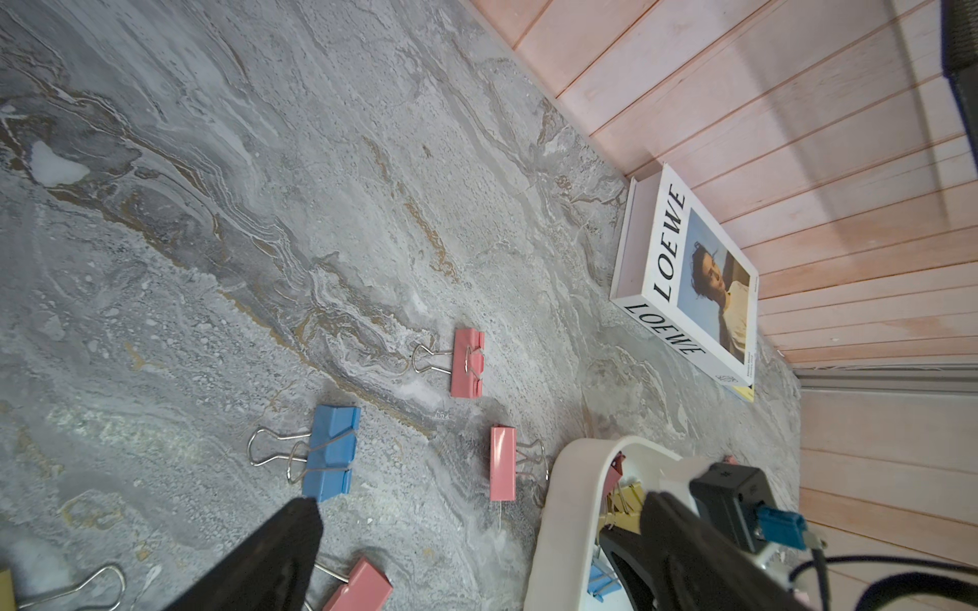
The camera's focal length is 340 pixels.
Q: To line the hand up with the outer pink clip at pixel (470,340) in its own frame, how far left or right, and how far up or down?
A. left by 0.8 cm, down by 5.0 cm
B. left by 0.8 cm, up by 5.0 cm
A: A
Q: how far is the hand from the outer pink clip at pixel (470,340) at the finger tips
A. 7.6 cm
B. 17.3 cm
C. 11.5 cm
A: B
